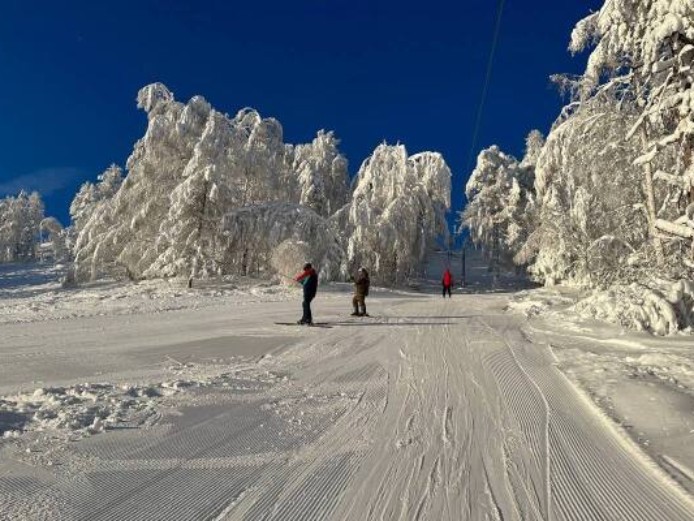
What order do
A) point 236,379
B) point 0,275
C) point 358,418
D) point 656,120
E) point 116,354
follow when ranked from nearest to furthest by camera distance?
point 358,418 < point 236,379 < point 116,354 < point 656,120 < point 0,275

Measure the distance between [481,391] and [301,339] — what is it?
4.72 metres

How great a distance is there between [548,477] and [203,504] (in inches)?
97.1

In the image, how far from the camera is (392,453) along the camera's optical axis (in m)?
4.12

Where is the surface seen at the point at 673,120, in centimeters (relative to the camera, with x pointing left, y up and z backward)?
(-809, 346, -1233)

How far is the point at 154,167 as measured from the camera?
1062 inches

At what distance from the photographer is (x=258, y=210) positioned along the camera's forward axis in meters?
25.9

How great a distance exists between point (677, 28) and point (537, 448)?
31.7ft

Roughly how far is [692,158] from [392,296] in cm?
1350

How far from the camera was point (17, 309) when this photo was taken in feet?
52.0

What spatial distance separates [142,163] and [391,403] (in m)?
24.9

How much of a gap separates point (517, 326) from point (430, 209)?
21396 millimetres

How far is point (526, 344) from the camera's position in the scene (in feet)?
31.1

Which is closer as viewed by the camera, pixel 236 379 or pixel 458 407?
pixel 458 407

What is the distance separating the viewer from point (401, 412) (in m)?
5.27

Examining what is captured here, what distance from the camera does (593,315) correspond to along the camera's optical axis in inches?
456

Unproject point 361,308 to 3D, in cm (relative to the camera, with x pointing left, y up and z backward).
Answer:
(-41, -138, -1445)

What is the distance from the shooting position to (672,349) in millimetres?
8422

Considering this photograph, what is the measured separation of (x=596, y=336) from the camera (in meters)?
9.96

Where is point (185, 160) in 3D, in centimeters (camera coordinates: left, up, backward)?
(896, 553, -2761)

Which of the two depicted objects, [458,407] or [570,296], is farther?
[570,296]

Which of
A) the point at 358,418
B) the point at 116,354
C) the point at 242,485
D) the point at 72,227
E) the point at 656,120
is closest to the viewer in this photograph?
the point at 242,485

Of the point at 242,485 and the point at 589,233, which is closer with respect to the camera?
the point at 242,485
